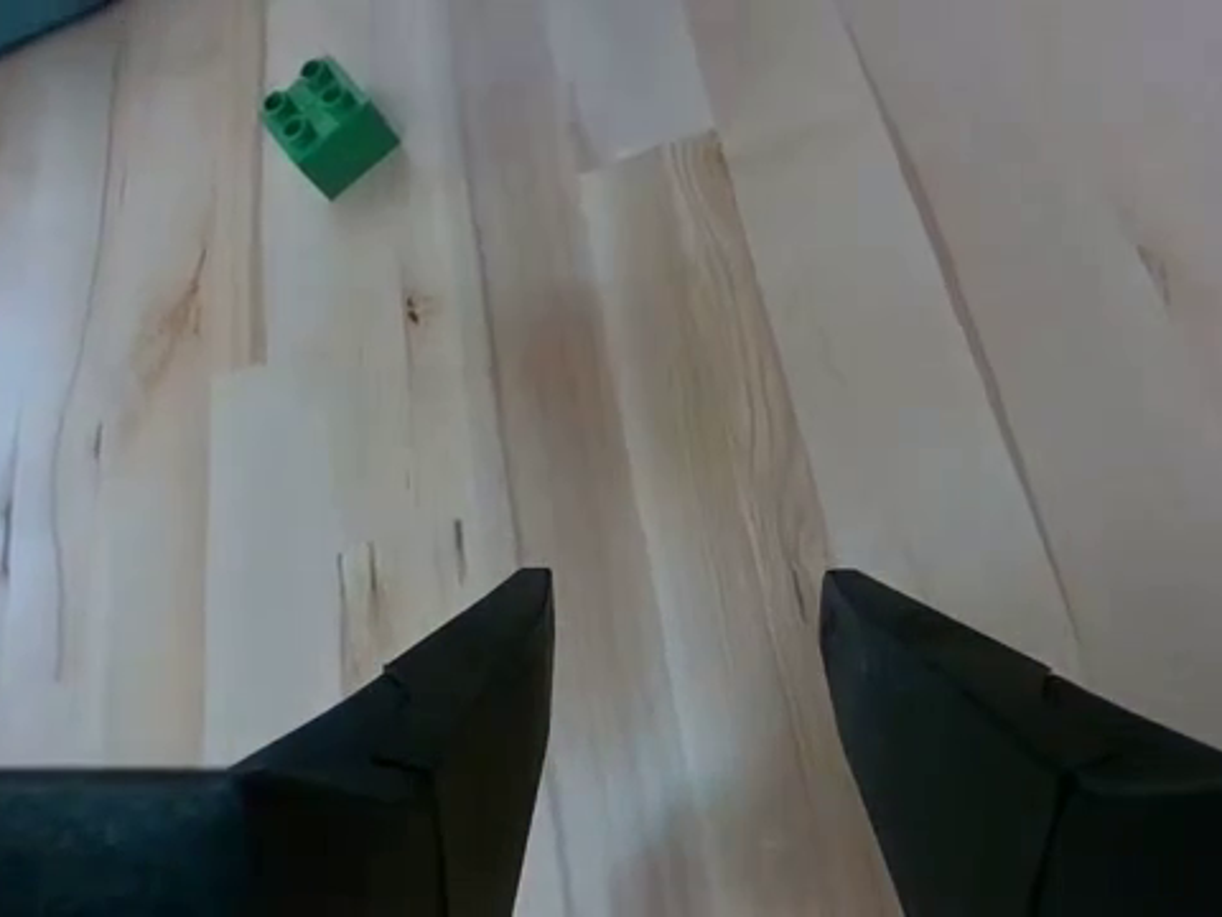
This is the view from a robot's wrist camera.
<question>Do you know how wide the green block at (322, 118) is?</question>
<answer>1.2 inches</answer>
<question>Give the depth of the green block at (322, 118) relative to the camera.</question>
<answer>10.6 inches</answer>
